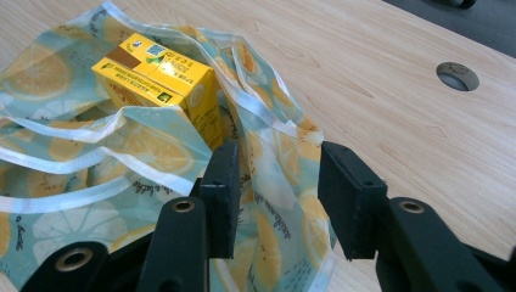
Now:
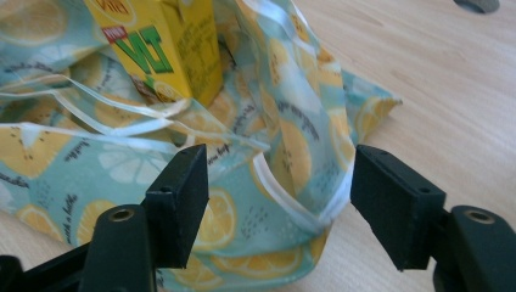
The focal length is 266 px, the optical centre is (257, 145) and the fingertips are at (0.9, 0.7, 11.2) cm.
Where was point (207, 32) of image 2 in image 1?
[211, 117]
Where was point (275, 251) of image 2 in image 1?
out of view
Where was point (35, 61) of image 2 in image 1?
[40, 115]
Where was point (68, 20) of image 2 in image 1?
[74, 76]
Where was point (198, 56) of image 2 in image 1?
[203, 137]
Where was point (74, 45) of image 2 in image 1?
[77, 100]
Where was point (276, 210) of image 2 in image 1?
out of view
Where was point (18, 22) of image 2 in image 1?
[27, 79]
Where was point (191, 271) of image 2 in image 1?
out of view
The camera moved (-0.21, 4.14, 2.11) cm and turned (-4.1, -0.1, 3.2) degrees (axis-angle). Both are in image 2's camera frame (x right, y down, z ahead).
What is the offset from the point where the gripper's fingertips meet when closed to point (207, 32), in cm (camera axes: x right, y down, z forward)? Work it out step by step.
In image 1: (211, 117)
Lens distortion: small
Corrected for the turn = (211, 117) rotated by (4.1, 0.1, -3.2) degrees = (209, 100)
Parallax in y = 100 - 32 = 68 px
Pixels from centre = 100 - 145 = -45 px
Depth = (focal length * move down - pixels from centre * move ahead) / parallax = (266 * 4.14 - (-45) * 2.11) / 68 = (1101.24 - (-94.95)) / 68 = 1196.19 / 68 = 17.6 cm
Right of the camera = (x - centre x) * depth / focal length = (207 - 257) * 17.6 / 266 = -3.3 cm
Down from the camera = (y - centre y) * depth / focal length = (32 - 145) * 17.6 / 266 = -7.5 cm
Offset = (right, down, depth) - fingertips = (-3.3, -7.5, 17.6) - (0.9, 0.7, 11.2) = (-4.2, -8.2, 6.4) cm
Would closing now pinch that exact spot? no
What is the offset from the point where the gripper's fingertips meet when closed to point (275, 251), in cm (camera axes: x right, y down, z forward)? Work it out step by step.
In image 1: out of view, so can't triangulate
Depth by eye ≈ 14.2 cm
Right of the camera = (x - centre x) * depth / focal length = (275 - 257) * 14.2 / 266 = 1.0 cm
Down from the camera = (y - centre y) * depth / focal length = (251 - 145) * 14.2 / 266 = 5.7 cm
Offset = (right, down, depth) - fingertips = (1.0, 5.7, 14.2) - (0.9, 0.7, 11.2) = (0.1, 5.0, 3.0) cm
Would closing now pinch that exact spot? no
